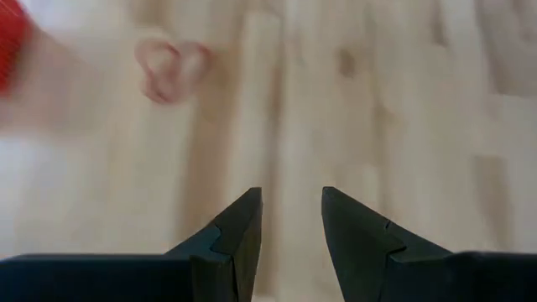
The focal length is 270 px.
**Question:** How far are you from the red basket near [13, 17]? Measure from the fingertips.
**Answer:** 0.322 meters.

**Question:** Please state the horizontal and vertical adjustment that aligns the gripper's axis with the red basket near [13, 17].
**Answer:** 0.250 meters left; 0.089 meters up.

